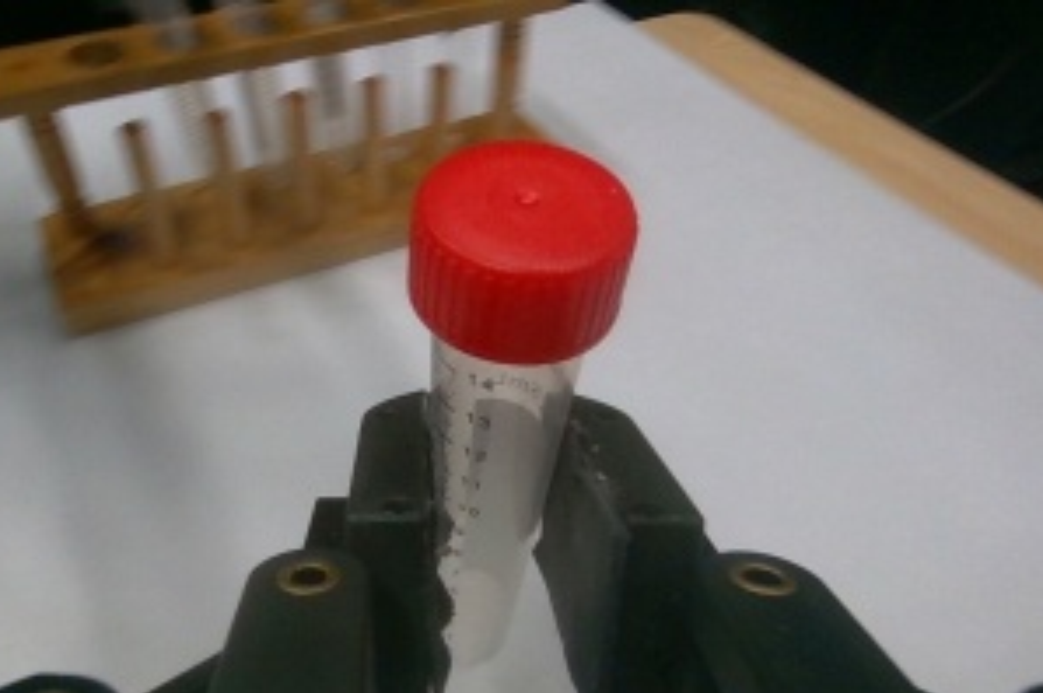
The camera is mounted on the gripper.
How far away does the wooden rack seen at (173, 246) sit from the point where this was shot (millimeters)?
304
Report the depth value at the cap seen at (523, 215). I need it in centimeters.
6
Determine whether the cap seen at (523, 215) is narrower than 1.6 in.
Yes
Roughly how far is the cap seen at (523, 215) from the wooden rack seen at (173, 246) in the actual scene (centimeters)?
27
